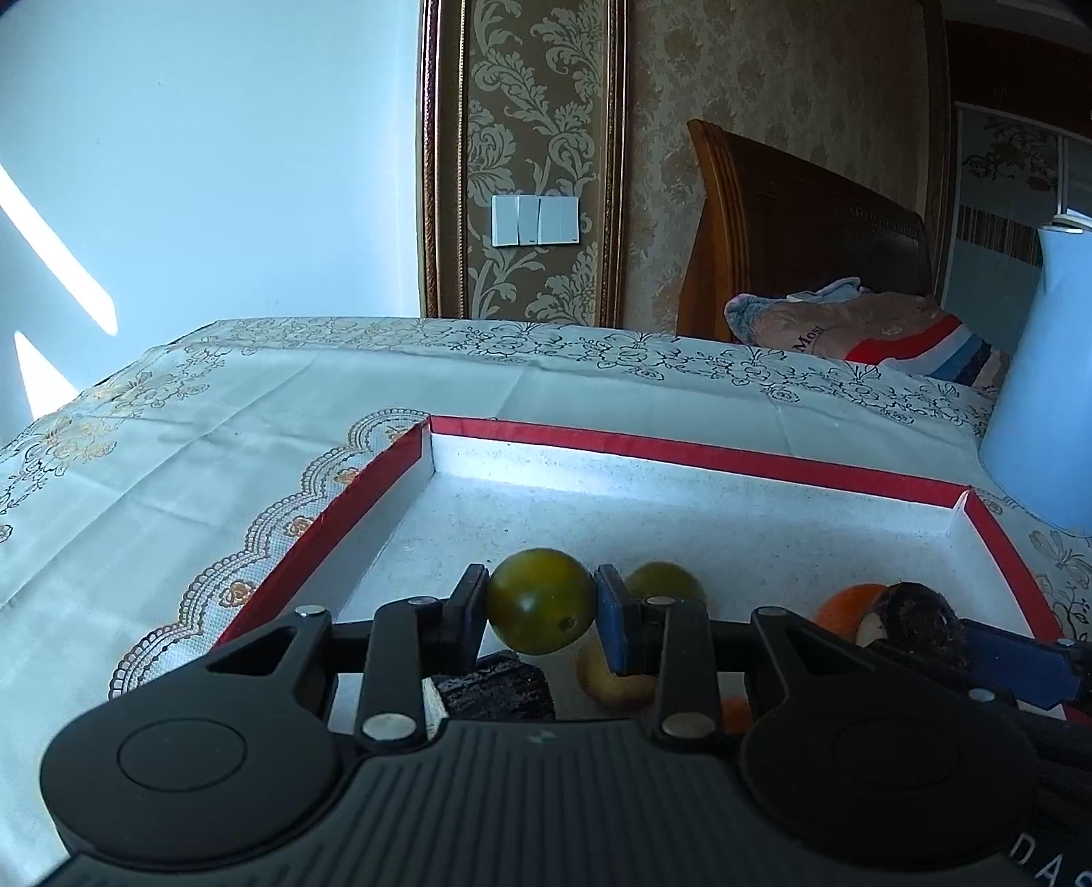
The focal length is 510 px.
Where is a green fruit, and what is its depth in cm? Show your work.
Position in the image: (540, 598)
Edges: (541, 548), (541, 654)
Size in pixels = 654 − 548 = 106 px
Physical size ≈ 3.1 cm
Distance = focal length × physical size / size in pixels = 510 × 3.1 / 106 = 14.9 cm
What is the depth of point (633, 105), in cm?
86.4
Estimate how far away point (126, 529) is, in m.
0.221
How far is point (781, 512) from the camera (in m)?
0.244
